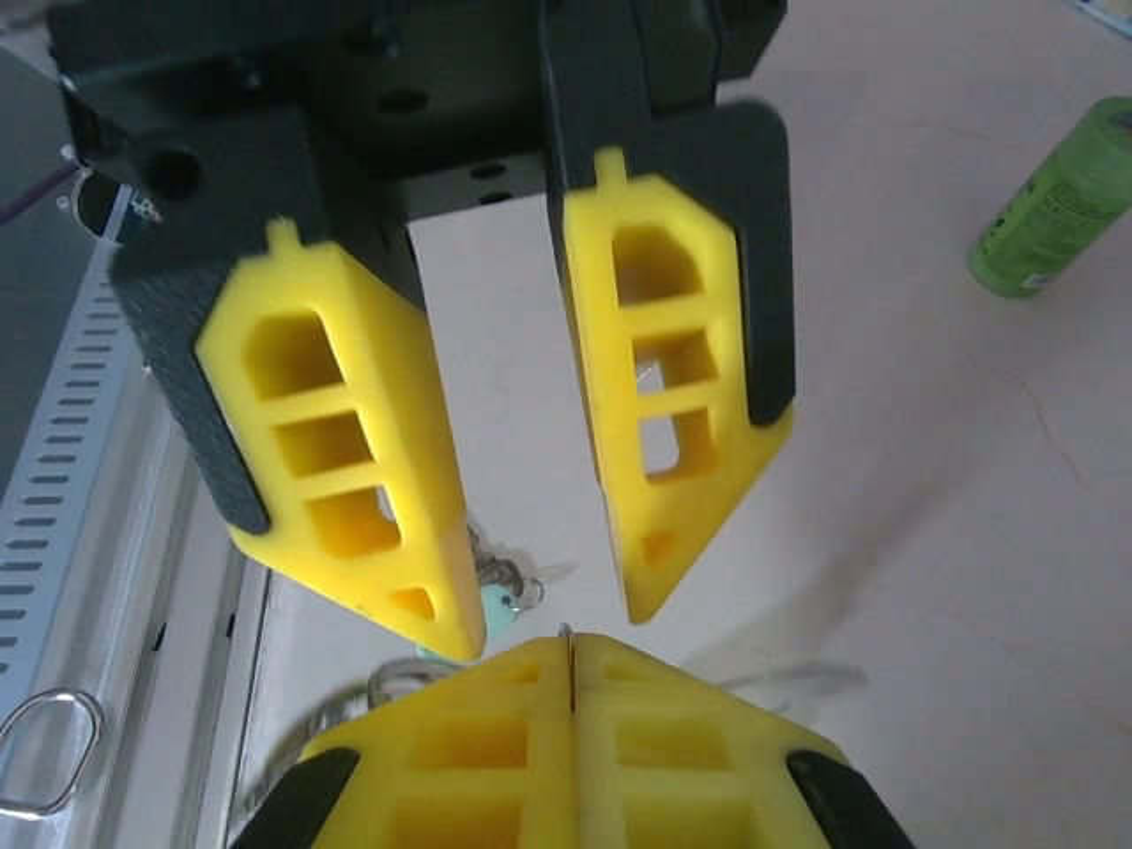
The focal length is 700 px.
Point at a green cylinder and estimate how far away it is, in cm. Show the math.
Pixel: (1079, 190)
Edge pixels: (1036, 172), (1102, 231)
Span in pixels = √((1102 - 1036)² + (231 - 172)²) = 89 px
Actual span ≈ 4.7 cm
Distance from the camera = focal length · actual span / span in pixels = 700 · 4.7 / 89 = 37.0 cm
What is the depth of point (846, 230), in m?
0.445
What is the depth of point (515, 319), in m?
0.398
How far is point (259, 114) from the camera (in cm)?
8.0
